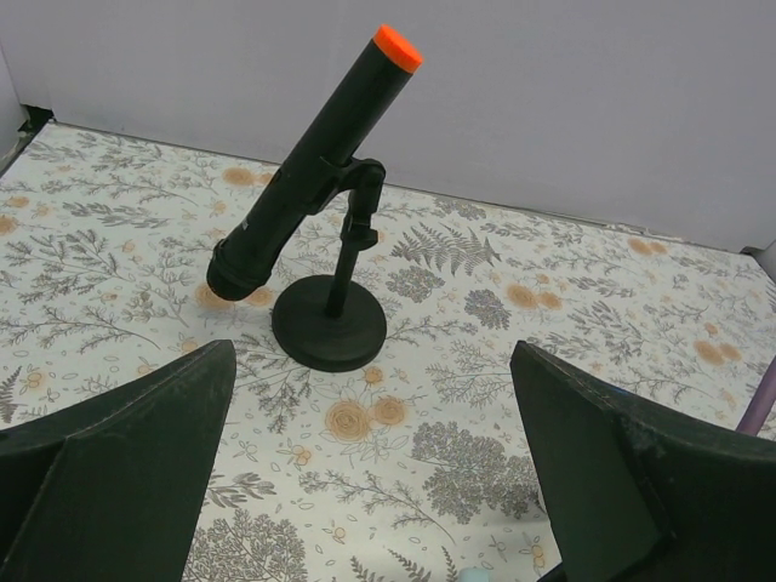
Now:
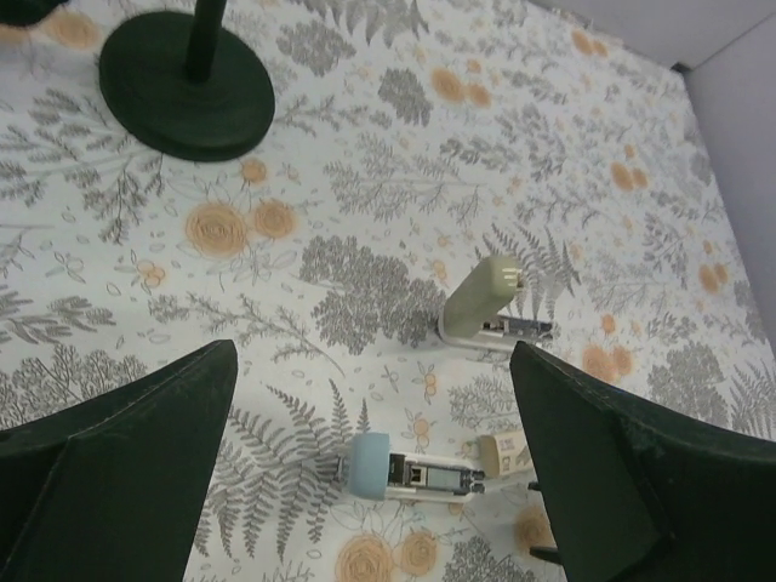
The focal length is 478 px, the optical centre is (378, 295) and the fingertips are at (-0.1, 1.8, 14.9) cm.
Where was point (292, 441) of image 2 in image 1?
out of view
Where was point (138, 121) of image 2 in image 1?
[295, 348]
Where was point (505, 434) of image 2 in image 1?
out of view
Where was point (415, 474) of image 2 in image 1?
out of view
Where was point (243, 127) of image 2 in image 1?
[364, 345]
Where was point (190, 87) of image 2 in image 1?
[329, 322]
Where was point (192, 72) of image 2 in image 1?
[330, 312]
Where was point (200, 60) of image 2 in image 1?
[336, 304]
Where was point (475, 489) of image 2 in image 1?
out of view
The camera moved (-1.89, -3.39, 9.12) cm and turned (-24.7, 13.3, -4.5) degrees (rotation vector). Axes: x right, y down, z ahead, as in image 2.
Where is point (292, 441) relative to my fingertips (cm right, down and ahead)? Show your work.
Match in image 1: out of view, so can't triangulate
Depth by eye ≈ 29.8 cm
Right of the camera = (x - centre x) · depth / focal length = (292 - 378) · 29.8 / 478 = -5.4 cm
Down from the camera = (y - centre y) · depth / focal length = (441 - 295) · 29.8 / 478 = 9.1 cm
Offset = (right, down, depth) - fingertips = (-5.4, 9.1, 29.8) - (-0.1, 1.8, 14.9) = (-5.3, 7.3, 14.9) cm
Between the fingers? no
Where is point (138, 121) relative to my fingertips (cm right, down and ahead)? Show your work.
Match in image 1: (295, 348)
Lens distortion: small, but the parallax is too slight for a reliable depth
Depth by eye ≈ 30.0 cm
Right of the camera ≈ -15.3 cm
Down from the camera ≈ -11.0 cm
Offset = (right, down, depth) - fingertips = (-15.3, -11.0, 30.0) - (-0.1, 1.8, 14.9) = (-15.2, -12.8, 15.1) cm
Between the fingers? no
